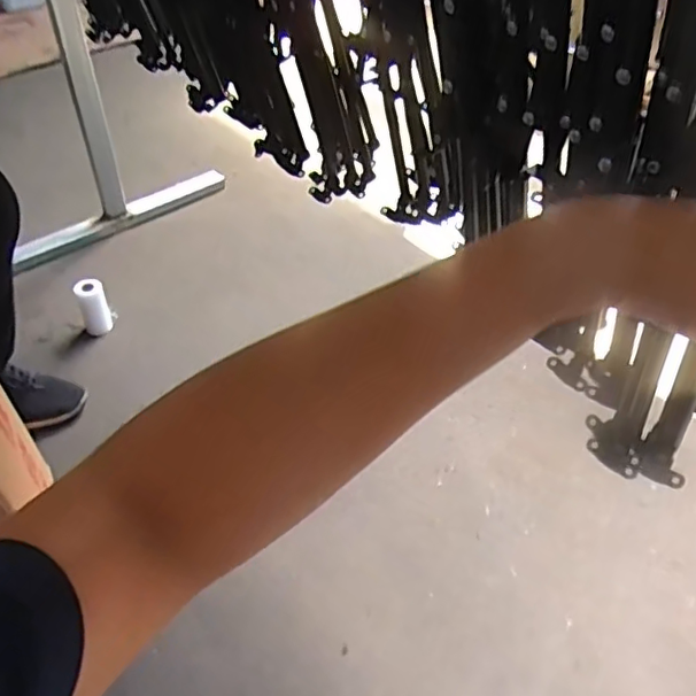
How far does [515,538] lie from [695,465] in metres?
0.32

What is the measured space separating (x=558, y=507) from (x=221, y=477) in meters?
0.93

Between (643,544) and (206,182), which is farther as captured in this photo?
(206,182)

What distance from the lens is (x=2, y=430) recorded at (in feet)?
2.57

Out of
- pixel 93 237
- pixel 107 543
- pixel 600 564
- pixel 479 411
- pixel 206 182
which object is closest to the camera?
pixel 107 543

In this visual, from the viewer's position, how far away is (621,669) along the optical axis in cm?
87.7

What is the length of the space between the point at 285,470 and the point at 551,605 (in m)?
0.81

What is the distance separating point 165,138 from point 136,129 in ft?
0.25

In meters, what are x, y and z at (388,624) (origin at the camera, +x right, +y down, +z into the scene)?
(0.055, 0.370, 0.896)

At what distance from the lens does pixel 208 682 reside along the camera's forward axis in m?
0.83

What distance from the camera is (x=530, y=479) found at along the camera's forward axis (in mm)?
1105

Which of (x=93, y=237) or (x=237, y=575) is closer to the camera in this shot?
(x=237, y=575)

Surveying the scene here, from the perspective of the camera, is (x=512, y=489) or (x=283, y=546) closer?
(x=283, y=546)

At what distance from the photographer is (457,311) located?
0.804 ft

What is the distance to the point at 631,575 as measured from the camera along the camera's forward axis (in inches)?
38.87

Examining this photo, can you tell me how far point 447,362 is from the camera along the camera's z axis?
250 mm

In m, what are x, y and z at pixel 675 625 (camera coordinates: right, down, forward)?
(0.453, 0.383, 0.926)

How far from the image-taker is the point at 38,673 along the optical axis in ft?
0.66

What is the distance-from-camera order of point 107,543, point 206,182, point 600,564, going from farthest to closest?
1. point 206,182
2. point 600,564
3. point 107,543

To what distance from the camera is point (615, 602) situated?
3.119 ft

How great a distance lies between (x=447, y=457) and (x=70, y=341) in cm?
73.7

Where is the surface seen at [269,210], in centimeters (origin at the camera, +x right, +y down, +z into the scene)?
(-18.9, -32.9, 160.7)

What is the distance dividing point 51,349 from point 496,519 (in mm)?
853
